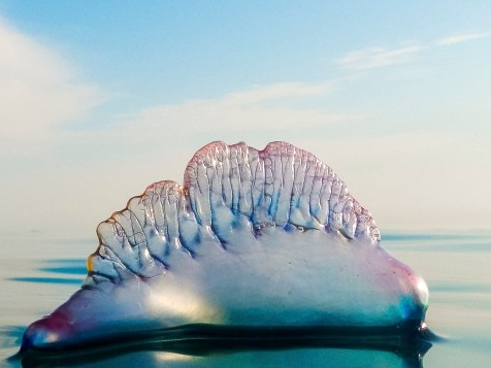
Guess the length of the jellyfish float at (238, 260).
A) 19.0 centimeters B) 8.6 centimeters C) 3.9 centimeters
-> A
